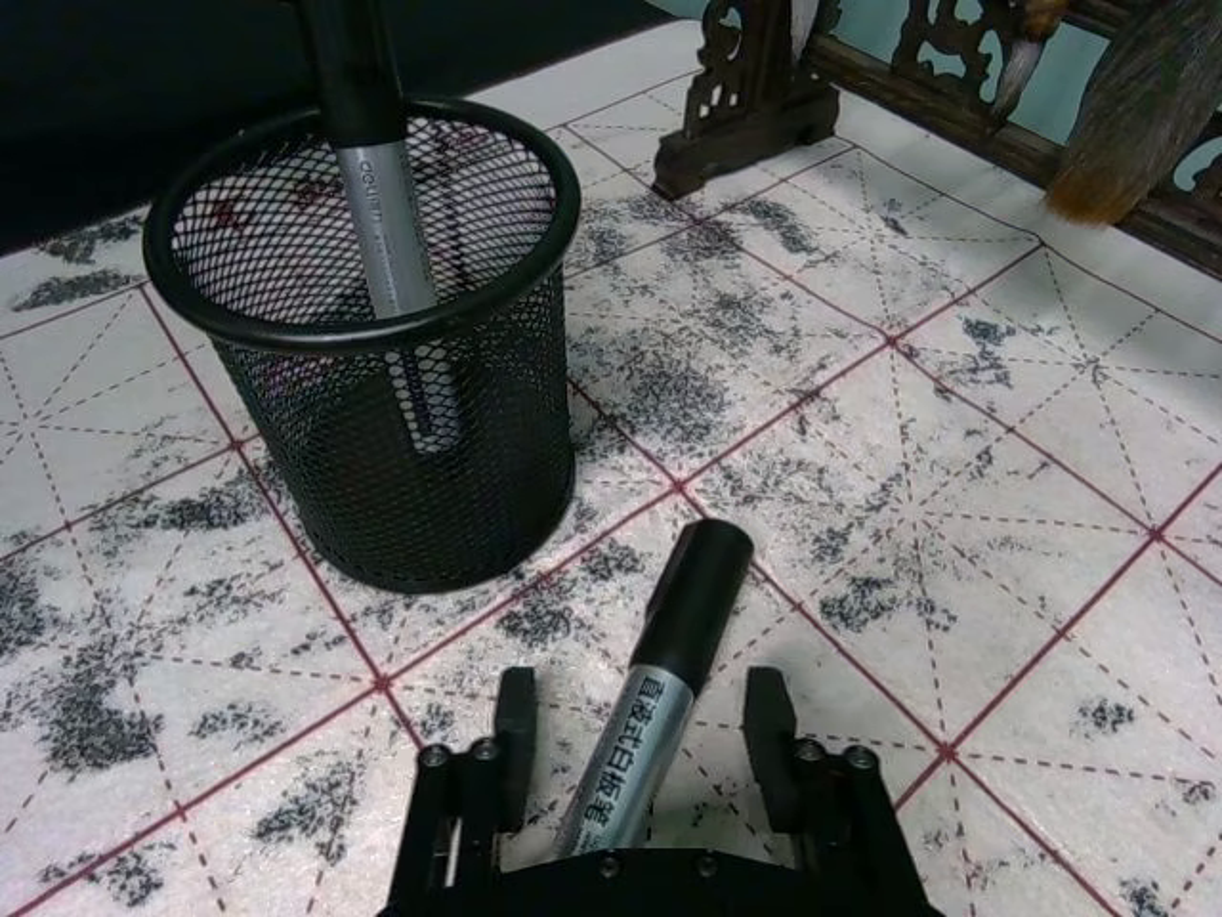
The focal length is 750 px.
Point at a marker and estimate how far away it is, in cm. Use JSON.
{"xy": [694, 600], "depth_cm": 19.2}
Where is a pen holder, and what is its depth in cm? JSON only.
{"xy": [413, 428], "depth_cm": 16.1}
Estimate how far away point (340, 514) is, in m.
0.19
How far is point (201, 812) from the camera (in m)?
0.17
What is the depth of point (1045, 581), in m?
0.21
